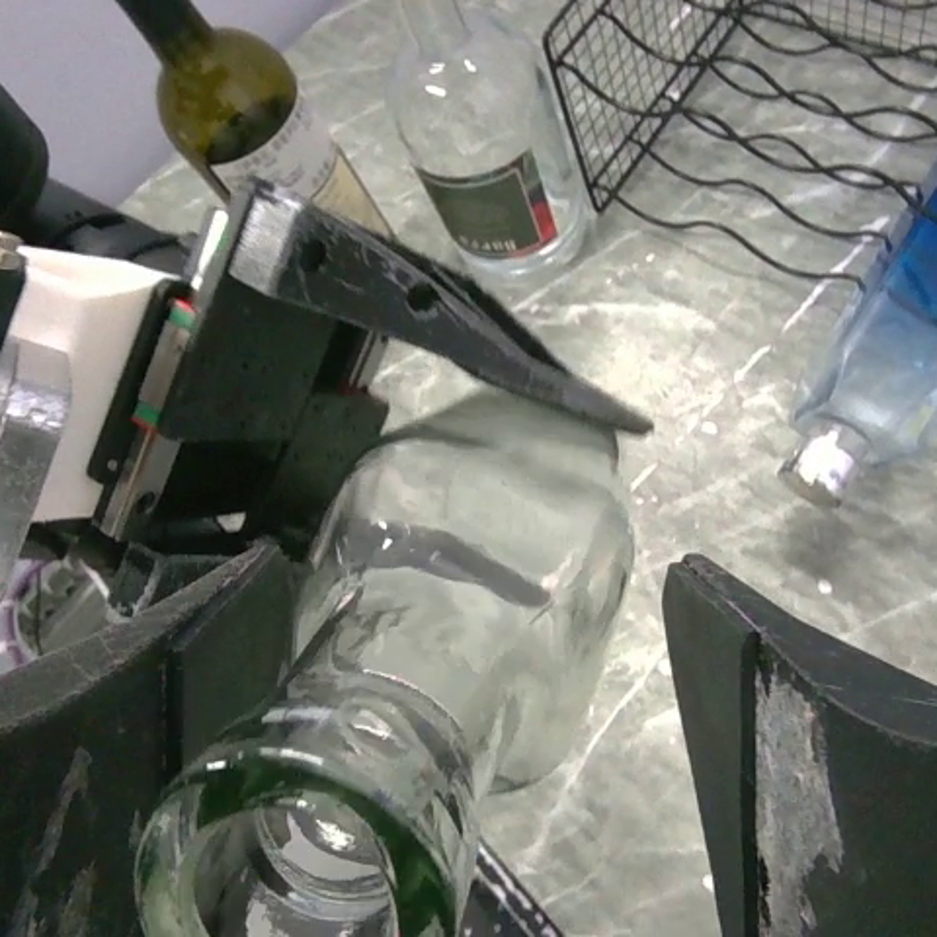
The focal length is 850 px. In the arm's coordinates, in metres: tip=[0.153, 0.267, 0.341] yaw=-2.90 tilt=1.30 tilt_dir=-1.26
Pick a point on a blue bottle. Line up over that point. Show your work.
Blue bottle: at (912, 330)
Going straight down, the gripper lands at: (666, 751)
Error right in the picture ~ 0.142 m
Error up in the picture ~ 0.187 m
Picture right, in the arm's axes = (cos(yaw), sin(yaw)) = (cos(-2.90), sin(-2.90)) = (-0.971, -0.239)
Picture up, in the arm's axes = (-sin(yaw), cos(yaw)) = (0.239, -0.971)
Move = error right * picture right + error up * picture up = 0.142 * (-0.971, -0.239) + 0.187 * (0.239, -0.971) = (-0.093, -0.216) m
Goal = tip + move = (0.153, 0.267) + (-0.093, -0.216) = (0.060, 0.051) m
Length of the move = sqrt((-0.093)**2 + (-0.216)**2) = 0.235 m
Lined up before the move (within 0.02 m)? 0.235 >= 0.02, so no
